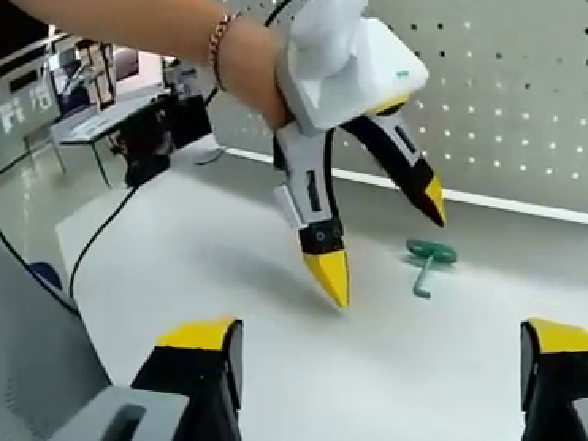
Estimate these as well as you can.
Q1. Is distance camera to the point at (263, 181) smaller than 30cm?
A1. no

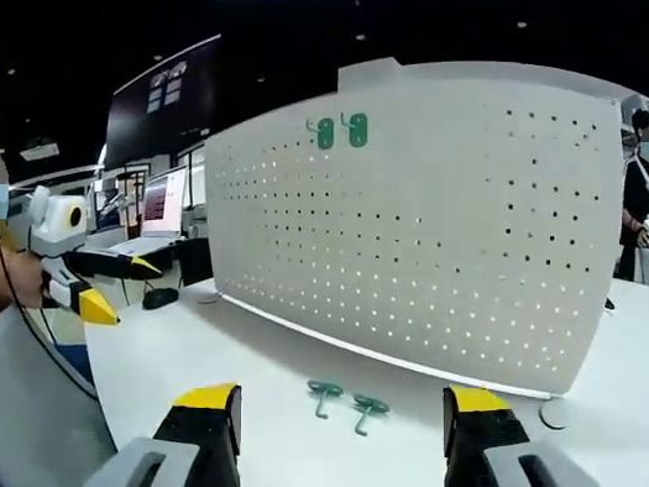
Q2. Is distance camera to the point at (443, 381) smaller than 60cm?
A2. yes

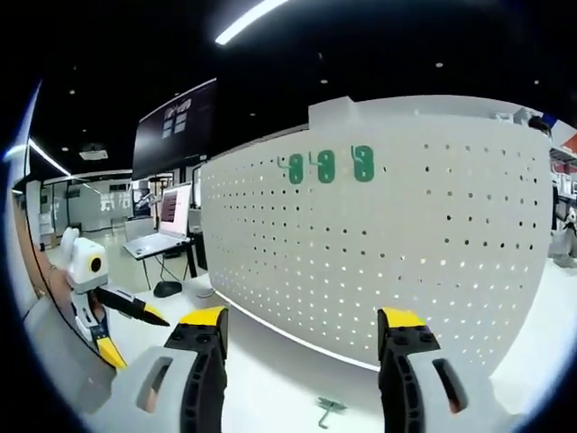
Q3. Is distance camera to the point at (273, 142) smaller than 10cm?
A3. no

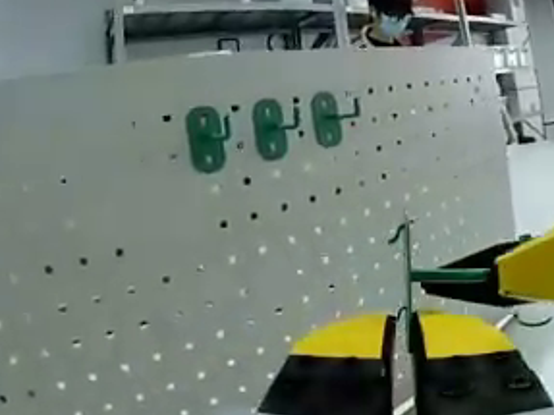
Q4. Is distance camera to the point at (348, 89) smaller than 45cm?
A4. yes

